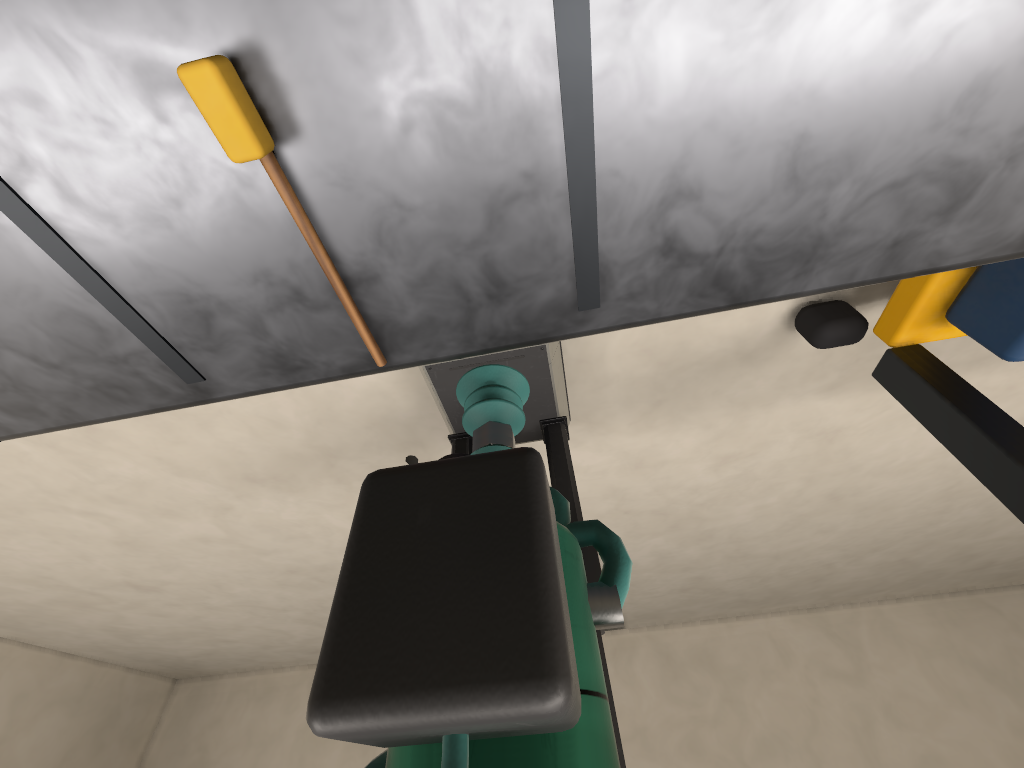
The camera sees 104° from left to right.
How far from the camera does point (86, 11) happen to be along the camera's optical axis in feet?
0.86

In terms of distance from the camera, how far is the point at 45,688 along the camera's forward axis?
3.75 m

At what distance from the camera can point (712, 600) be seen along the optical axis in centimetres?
389.8

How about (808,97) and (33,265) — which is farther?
(33,265)

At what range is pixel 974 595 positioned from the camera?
4.09 m

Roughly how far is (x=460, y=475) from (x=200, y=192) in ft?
1.37

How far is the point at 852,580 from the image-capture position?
3706 millimetres

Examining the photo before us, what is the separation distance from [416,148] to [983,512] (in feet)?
14.36

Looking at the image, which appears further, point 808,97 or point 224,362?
point 224,362

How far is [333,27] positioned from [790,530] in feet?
11.77

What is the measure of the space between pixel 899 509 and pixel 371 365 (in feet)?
12.13

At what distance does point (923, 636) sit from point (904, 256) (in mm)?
5711

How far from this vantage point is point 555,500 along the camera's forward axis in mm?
100

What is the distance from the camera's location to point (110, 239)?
36.4 centimetres

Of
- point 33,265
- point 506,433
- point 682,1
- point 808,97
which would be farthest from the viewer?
point 33,265

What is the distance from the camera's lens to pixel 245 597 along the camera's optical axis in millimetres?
3189

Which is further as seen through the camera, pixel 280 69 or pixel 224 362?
pixel 224 362

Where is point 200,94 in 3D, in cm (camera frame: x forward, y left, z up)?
(26.6, 20.8, 19.3)

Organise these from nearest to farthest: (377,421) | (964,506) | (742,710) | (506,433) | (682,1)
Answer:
(506,433) → (682,1) → (377,421) → (964,506) → (742,710)

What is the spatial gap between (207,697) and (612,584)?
22.831 ft

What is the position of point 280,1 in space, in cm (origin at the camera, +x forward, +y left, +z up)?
(26.3, 15.3, 25.2)

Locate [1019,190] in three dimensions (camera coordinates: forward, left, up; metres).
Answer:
(0.378, -0.481, 0.184)

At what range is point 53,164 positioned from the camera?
32.1 centimetres
